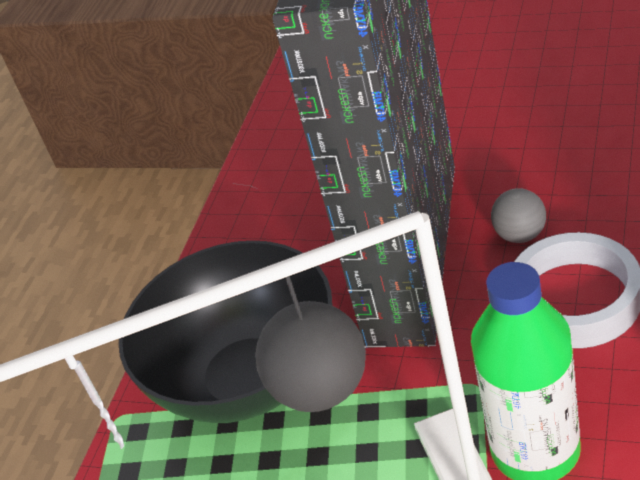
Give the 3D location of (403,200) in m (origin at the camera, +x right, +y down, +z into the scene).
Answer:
(0.054, -0.026, 0.715)

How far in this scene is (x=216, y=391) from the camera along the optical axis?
819 millimetres

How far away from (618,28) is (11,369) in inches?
29.23

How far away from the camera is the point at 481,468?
0.71 metres

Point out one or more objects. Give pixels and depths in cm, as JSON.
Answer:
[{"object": "box", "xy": [375, 147], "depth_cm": 68.7}, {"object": "ball", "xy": [518, 215], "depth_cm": 84.2}]

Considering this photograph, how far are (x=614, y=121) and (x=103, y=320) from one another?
1188 millimetres

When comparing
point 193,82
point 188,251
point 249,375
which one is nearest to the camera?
point 249,375

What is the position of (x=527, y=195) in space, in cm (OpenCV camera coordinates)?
(16.1, -3.4, 84.9)

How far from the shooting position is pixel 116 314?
6.336ft

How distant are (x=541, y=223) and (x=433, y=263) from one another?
328mm

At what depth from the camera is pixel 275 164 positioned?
1.01m

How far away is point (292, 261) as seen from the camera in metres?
0.52

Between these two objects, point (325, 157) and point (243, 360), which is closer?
point (325, 157)

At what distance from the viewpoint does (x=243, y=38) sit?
1928 millimetres

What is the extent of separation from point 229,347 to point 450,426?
0.20m

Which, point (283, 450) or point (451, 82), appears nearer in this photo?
point (283, 450)

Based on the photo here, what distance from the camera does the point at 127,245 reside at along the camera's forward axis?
206.3cm

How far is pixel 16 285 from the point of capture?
204.7 cm
